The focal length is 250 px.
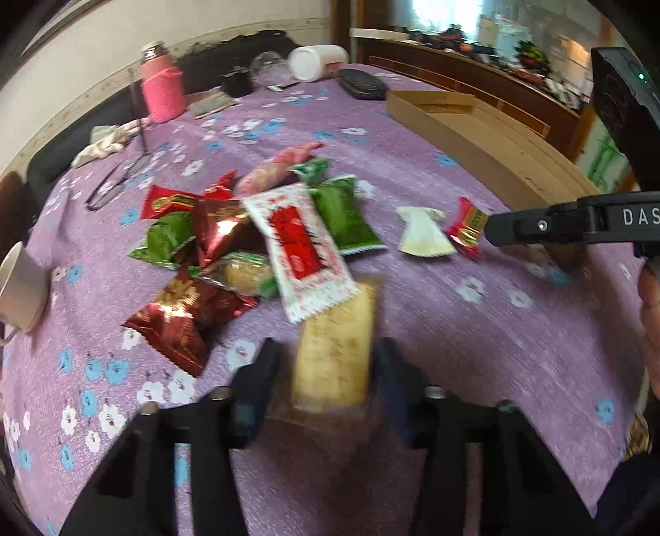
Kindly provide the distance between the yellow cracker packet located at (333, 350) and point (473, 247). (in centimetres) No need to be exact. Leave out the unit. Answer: 11
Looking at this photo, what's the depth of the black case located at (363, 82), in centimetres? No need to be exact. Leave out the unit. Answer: 31
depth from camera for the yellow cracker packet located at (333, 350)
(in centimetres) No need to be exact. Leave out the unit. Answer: 12
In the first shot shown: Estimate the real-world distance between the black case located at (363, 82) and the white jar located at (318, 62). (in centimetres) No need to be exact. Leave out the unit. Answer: 15
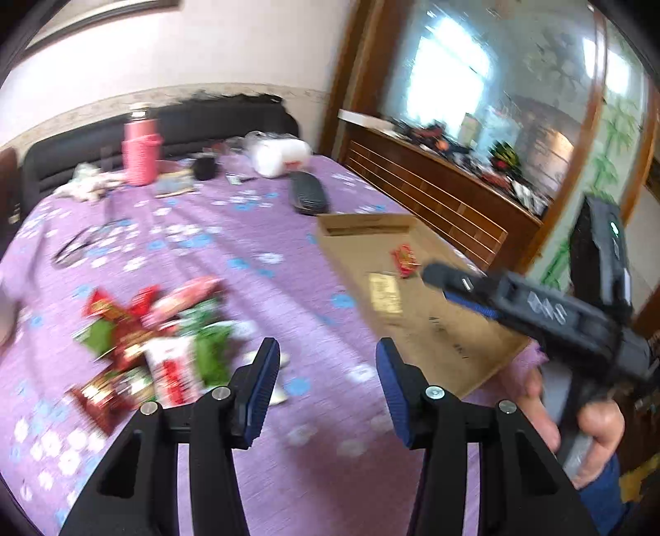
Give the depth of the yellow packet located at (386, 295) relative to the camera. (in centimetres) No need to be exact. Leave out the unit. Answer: 30
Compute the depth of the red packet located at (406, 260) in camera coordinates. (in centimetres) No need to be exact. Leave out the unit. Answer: 36
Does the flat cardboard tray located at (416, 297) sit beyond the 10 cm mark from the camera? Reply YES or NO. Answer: YES
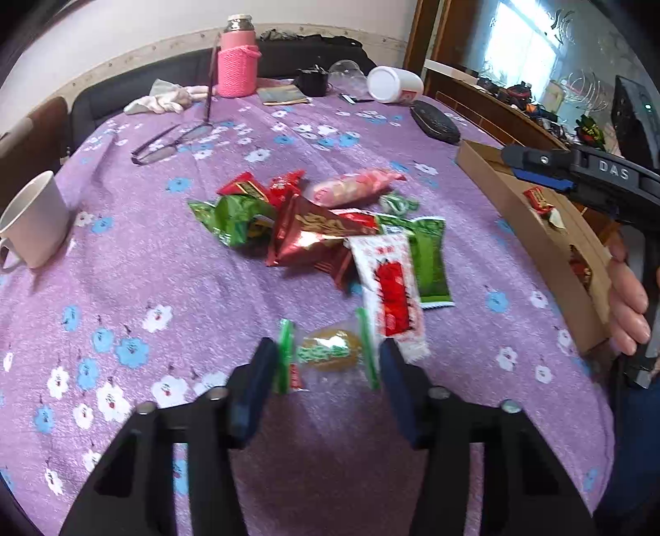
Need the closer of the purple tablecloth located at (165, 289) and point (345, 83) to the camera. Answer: purple tablecloth located at (165, 289)
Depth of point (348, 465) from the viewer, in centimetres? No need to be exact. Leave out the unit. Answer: 10
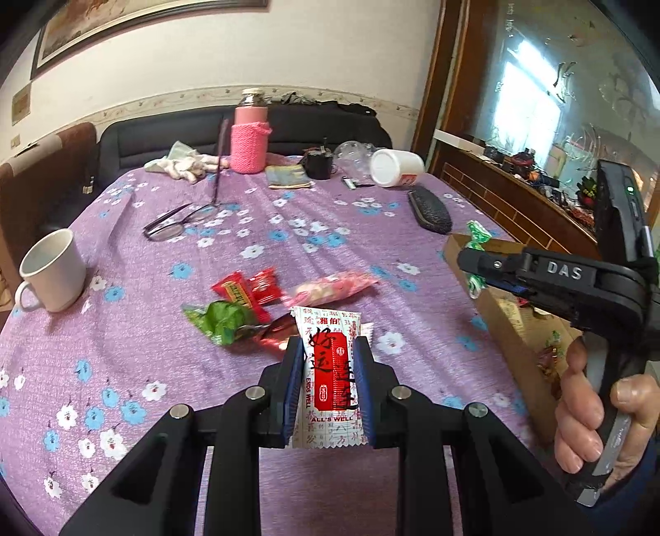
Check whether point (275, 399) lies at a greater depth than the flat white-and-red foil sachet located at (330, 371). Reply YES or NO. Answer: NO
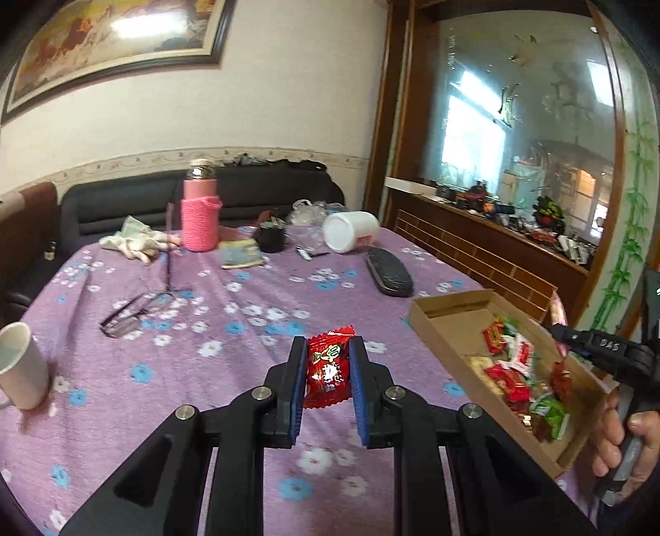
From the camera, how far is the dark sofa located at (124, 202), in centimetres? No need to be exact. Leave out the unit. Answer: 102
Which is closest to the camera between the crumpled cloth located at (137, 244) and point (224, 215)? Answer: crumpled cloth located at (137, 244)
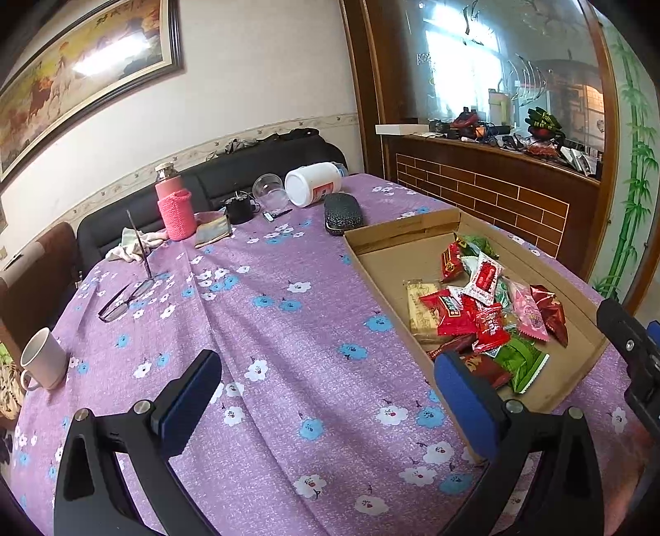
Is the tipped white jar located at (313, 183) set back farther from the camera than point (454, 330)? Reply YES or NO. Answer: YES
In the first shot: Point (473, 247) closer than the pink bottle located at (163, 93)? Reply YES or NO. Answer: YES
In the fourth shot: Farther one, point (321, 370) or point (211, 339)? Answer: point (211, 339)
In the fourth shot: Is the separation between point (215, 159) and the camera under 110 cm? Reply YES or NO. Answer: YES
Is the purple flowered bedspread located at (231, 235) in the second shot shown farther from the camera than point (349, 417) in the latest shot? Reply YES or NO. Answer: YES
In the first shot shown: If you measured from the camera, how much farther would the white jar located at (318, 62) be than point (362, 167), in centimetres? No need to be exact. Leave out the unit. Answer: 15
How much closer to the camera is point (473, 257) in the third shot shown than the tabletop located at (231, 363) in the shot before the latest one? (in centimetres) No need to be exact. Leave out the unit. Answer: 5
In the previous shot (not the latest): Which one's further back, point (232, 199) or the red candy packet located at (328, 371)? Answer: point (232, 199)
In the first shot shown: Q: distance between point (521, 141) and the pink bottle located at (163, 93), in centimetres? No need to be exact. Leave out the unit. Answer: 64
